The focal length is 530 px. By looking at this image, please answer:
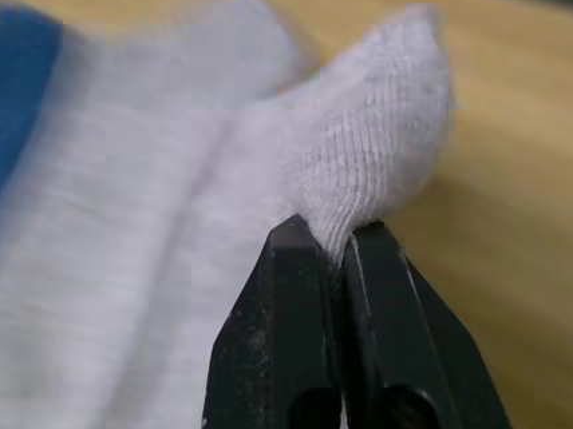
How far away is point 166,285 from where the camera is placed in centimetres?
12.8

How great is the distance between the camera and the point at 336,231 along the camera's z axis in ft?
0.27

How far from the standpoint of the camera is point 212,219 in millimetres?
134

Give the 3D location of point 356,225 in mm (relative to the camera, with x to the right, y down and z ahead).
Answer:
(11, 2, 82)

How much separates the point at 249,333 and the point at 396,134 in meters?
0.04

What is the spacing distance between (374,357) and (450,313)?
0.54 inches

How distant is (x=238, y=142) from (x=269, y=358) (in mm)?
93

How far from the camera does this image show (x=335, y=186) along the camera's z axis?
3.32 inches

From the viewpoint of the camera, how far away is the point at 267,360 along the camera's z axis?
0.204 feet

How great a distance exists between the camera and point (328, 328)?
0.219 feet

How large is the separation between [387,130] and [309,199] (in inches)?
0.69

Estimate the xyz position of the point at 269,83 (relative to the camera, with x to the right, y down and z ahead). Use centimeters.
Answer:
(-0.5, -4.0, 16.0)

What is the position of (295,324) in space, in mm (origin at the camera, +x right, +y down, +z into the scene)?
(1, 14, 66)

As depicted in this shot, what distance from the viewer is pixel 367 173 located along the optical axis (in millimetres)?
84

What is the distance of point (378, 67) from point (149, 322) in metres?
0.08

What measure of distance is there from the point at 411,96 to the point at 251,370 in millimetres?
54

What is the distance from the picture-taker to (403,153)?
0.09 metres

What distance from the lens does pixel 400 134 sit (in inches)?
3.44
